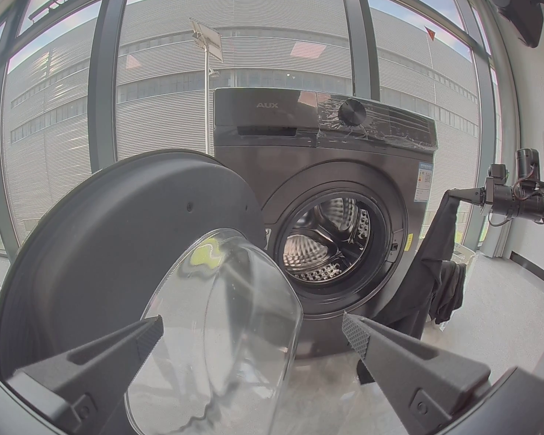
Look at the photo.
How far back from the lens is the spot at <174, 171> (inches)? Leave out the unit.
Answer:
6
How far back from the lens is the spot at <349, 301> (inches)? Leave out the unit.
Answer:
22
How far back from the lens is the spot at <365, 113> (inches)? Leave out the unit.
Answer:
15
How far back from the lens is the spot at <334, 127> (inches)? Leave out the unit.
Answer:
15
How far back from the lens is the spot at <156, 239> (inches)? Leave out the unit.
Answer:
5
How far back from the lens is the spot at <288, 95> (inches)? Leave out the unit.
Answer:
14
